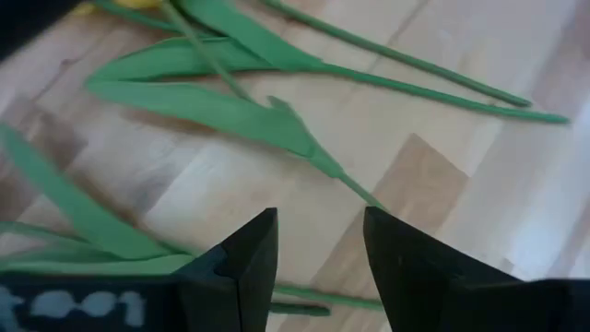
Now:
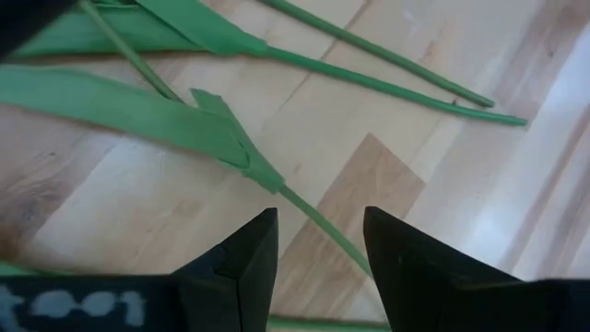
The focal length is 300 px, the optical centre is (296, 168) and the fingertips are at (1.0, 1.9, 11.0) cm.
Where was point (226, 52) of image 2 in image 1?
[290, 68]
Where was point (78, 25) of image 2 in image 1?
[189, 53]
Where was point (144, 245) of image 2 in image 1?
[225, 224]
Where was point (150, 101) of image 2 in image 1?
[234, 104]
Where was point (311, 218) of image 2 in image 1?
[367, 202]
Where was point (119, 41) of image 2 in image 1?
[214, 63]
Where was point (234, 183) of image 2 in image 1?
[302, 171]
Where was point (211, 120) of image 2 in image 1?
[281, 116]
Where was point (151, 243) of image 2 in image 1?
[231, 223]
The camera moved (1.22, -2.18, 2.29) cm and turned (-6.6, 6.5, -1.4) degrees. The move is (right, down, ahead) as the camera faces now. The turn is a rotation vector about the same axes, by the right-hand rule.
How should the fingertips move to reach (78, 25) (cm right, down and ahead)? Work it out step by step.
Same point in image 1: (189, 53)
Lens distortion: small
Corrected for the turn = (189, 53) rotated by (6.6, -6.5, 1.4) degrees = (145, 1)
Parallax in x = 145 − 78 = 67 px
Pixels from centre = 145 − 296 = -151 px
Depth = (focal length × move right − pixels from centre × move ahead) ÷ parallax = (300 × 1.22 − (-151) × 2.29) ÷ 67 = (366 − (-345.79)) ÷ 67 = 711.79 ÷ 67 = 10.6 cm
Right of the camera ≈ -7.8 cm
Down from the camera ≈ -5.2 cm
From the fingertips = (right, down, depth) − fingertips = (-7.8, -5.2, 10.6) − (1.0, 1.9, 11.0) = (-8.8, -7.1, -0.4) cm
Would the fingertips close on that exact spot? no
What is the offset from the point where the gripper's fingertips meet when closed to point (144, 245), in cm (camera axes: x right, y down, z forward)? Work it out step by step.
Same point in image 1: (225, 224)
Lens distortion: small
Corrected for the turn = (225, 224) rotated by (6.6, -6.5, 1.4) degrees = (188, 188)
Parallax in y = 188 − 245 = -57 px
Pixels from centre = 188 − 168 = 20 px
Depth = (focal length × move down − pixels from centre × move ahead) ÷ parallax = (300 × (-2.18) − 20 × 2.29) ÷ (-57) = (-654 − 45.8) ÷ (-57) = -699.8 ÷ (-57) = 12.3 cm
Right of the camera = (x − centre x) × depth ÷ focal length = (144 − 296) × 12.3 ÷ 300 = -6.2 cm
Down from the camera = (y − centre y) × depth ÷ focal length = (245 − 168) × 12.3 ÷ 300 = 3.2 cm
From the fingertips = (right, down, depth) − fingertips = (-6.2, 3.2, 12.3) − (1.0, 1.9, 11.0) = (-7.2, 1.3, 1.3) cm
Would the fingertips close on that exact spot? no
